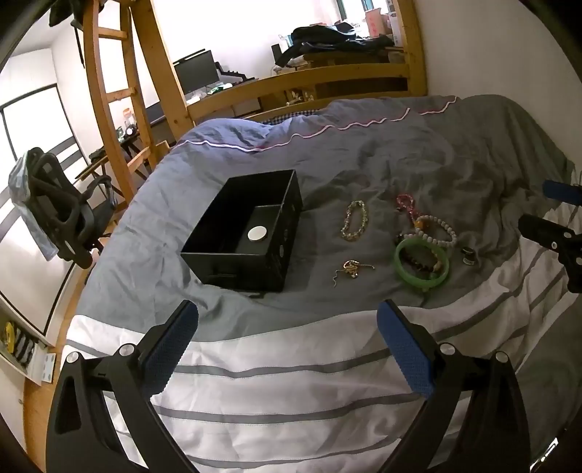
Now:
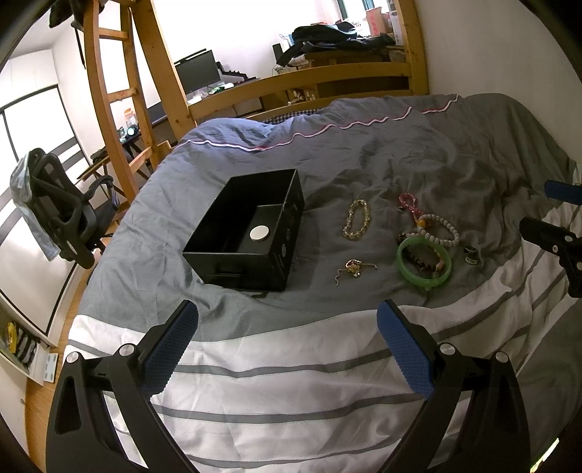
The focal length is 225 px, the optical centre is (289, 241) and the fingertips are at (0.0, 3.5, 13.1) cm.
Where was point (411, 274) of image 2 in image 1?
[409, 275]
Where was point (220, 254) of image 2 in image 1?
[217, 254]
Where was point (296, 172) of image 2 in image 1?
[294, 173]
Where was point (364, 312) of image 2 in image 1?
[361, 313]
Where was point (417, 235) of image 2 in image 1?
[415, 236]
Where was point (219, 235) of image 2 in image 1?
[217, 235]
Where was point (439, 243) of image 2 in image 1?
[436, 244]
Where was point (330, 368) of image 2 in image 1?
[327, 368]
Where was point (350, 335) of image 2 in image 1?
[347, 335]
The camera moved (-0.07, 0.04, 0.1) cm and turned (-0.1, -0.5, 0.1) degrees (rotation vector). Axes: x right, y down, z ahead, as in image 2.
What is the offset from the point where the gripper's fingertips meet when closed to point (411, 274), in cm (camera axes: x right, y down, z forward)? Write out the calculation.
In image 1: (409, 275)
Lens distortion: too large to triangulate
Depth ≈ 22.3 cm
Right of the camera ≈ 13.7 cm
Down from the camera ≈ 3.7 cm
Offset = (right, down, depth) - fingertips = (13.7, 3.7, 22.3) - (0.0, 3.5, 13.1) = (13.7, 0.2, 9.2) cm
Between the fingers? no
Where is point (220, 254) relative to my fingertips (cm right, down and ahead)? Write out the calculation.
In image 1: (217, 254)
Lens distortion: small
With the camera's turn undone = (217, 254) rotated by (0.1, 0.5, -0.1) degrees = (219, 254)
Shift in x = 219 - 220 = -1 px, too small to triangulate
Depth ≈ 23.5 cm
Right of the camera ≈ -7.4 cm
Down from the camera ≈ 1.4 cm
Offset = (right, down, depth) - fingertips = (-7.4, 1.4, 23.5) - (0.0, 3.5, 13.1) = (-7.4, -2.1, 10.4) cm
Between the fingers? no
